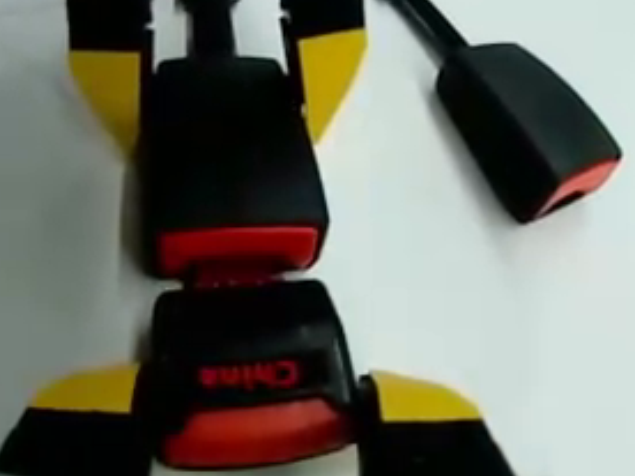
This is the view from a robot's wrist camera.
Question: Of the spot at column 277, row 5 and the spot at column 406, row 277, which is a longer way from the camera?
A: the spot at column 406, row 277
B: the spot at column 277, row 5
Answer: B

Question: In this image, which is closer: the spot at column 408, row 297 or the spot at column 461, row 169?
A: the spot at column 461, row 169
B: the spot at column 408, row 297
Answer: B

Question: Give the depth of the spot at column 537, row 132 relative to the camera.
A: 3.3 centimeters
B: 7.3 centimeters
C: 15.9 centimeters
D: 34.8 centimeters
Answer: C

Question: quick q: the spot at column 118, row 205 under 8 centimeters from the cam?
A: No
B: Yes
Answer: A

Question: Range to the spot at column 537, row 224?
A: 17.9 centimeters
B: 32.2 centimeters
Answer: A

Question: For the log: distance between the spot at column 277, row 5 and the spot at column 408, row 297?
A: 14.4 centimeters
B: 9.9 centimeters
Answer: A

